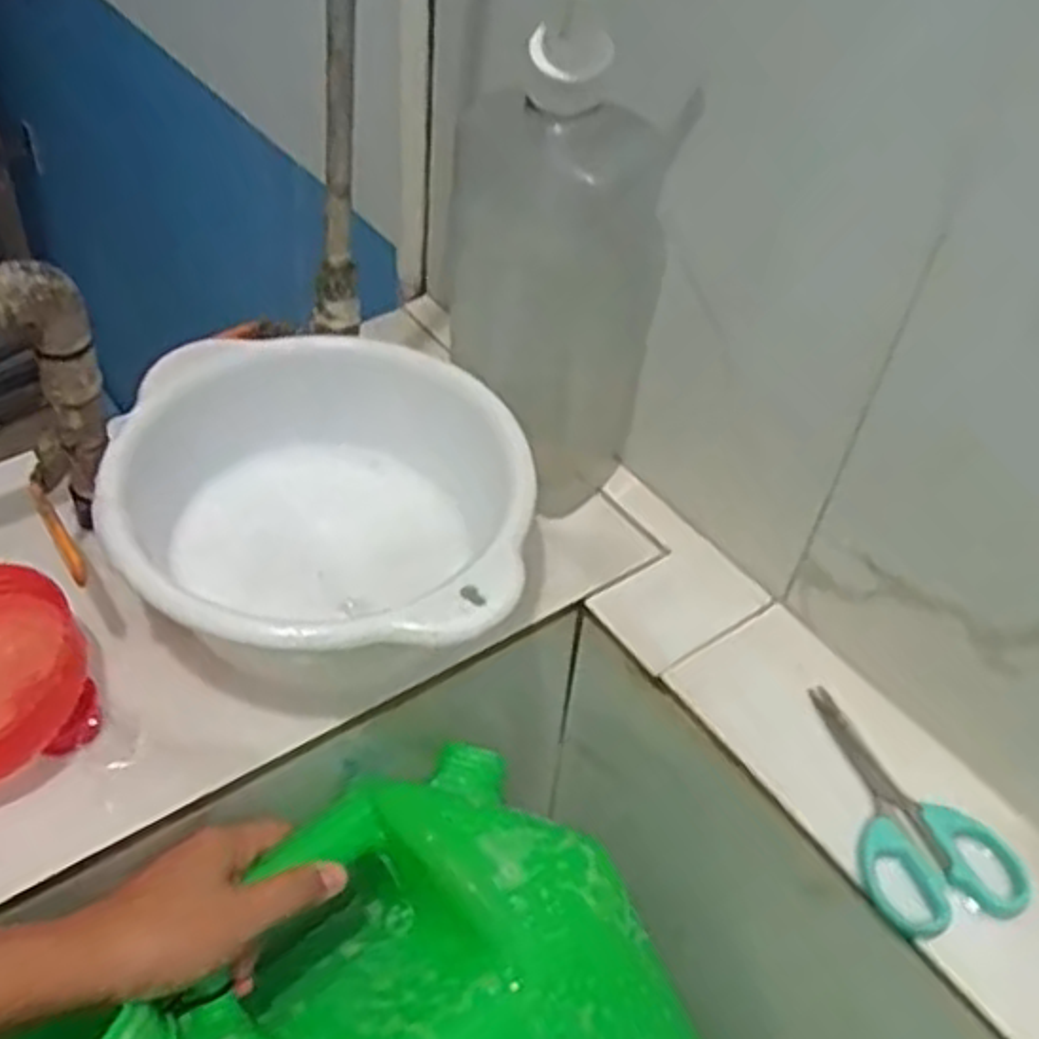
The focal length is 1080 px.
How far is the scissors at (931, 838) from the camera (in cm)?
48.2
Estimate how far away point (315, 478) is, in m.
0.51
